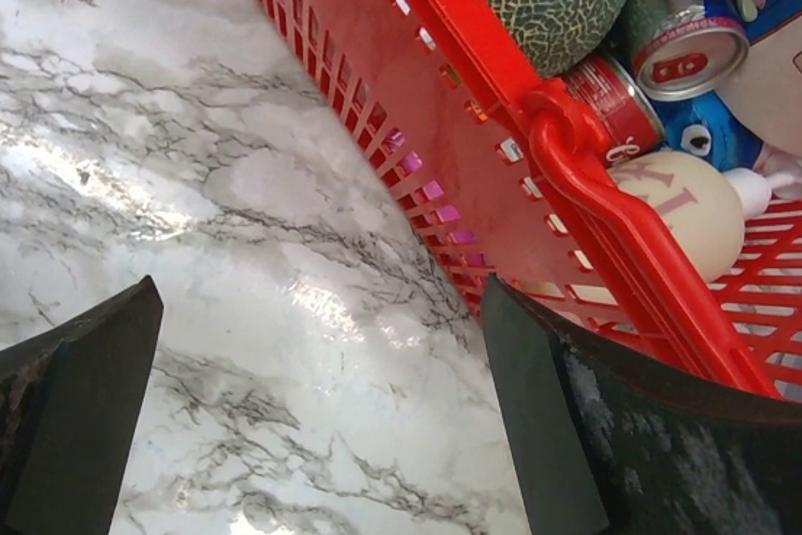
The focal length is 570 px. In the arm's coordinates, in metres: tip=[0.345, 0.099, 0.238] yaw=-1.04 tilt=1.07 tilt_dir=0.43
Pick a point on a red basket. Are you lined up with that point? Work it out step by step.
Red basket: pixel (480, 152)
Where the gripper would land, going straight down: (272, 319)
Gap right in the image ≈ 0.068 m
Gap up in the image ≈ 0.057 m
Image right, in the arm's axes = (cos(yaw), sin(yaw)) = (cos(-1.04), sin(-1.04)) = (0.506, -0.862)
Image up, in the arm's axes = (-sin(yaw), cos(yaw)) = (0.862, 0.506)
Move = gap right × image right + gap up × image up = 0.068 × (0.506, -0.862) + 0.057 × (0.862, 0.506) = (0.084, -0.030) m
Goal = tip + move = (0.345, 0.099) + (0.084, -0.030) = (0.429, 0.069) m
Distance to move = √(0.084² + (-0.030)²) = 0.089 m
Lined up (within 0.02 m)? 0.089 ≥ 0.02, so no
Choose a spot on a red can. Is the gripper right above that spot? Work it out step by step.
Red can: pixel (596, 81)
Where the gripper would land, going straight down: (272, 319)
Gap right in the image ≈ 0.172 m
Gap up in the image ≈ 0.125 m
Image right, in the arm's axes = (cos(yaw), sin(yaw)) = (cos(-1.04), sin(-1.04)) = (0.506, -0.862)
Image up, in the arm's axes = (-sin(yaw), cos(yaw)) = (0.862, 0.506)
Move = gap right × image right + gap up × image up = 0.172 × (0.506, -0.862) + 0.125 × (0.862, 0.506) = (0.195, -0.085) m
Goal = tip + move = (0.345, 0.099) + (0.195, -0.085) = (0.540, 0.014) m
Distance to move = √(0.195² + (-0.085)²) = 0.213 m
Lined up (within 0.02 m)? 0.213 ≥ 0.02, so no
